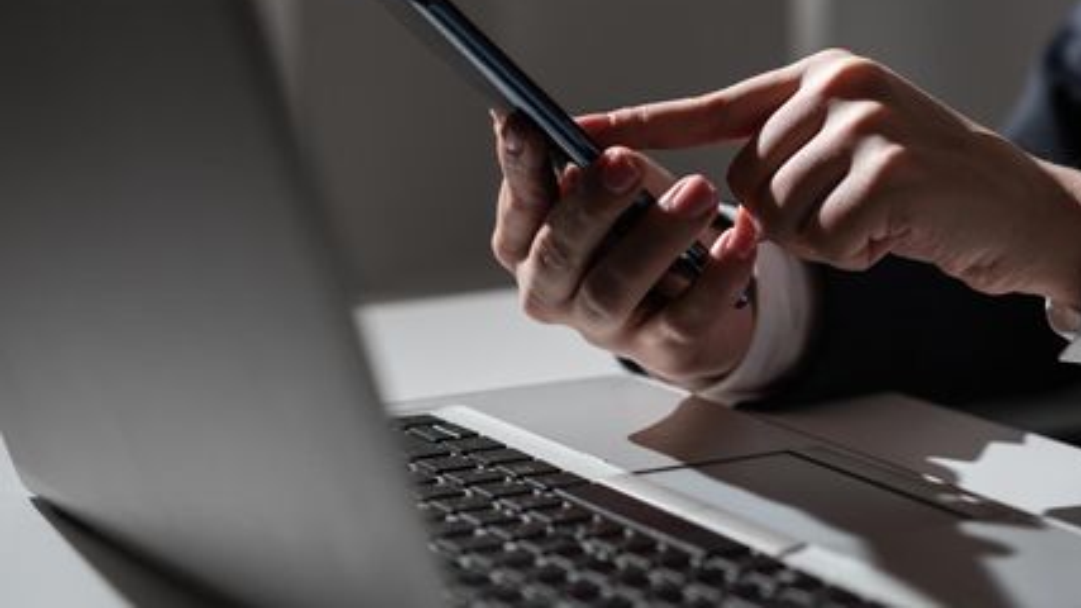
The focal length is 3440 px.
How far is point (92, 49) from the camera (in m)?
0.868
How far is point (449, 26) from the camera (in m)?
0.975
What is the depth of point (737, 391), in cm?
119.2
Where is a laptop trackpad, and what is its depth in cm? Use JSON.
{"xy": [816, 502], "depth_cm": 100.9}
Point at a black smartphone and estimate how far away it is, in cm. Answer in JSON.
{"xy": [494, 74], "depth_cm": 100.6}
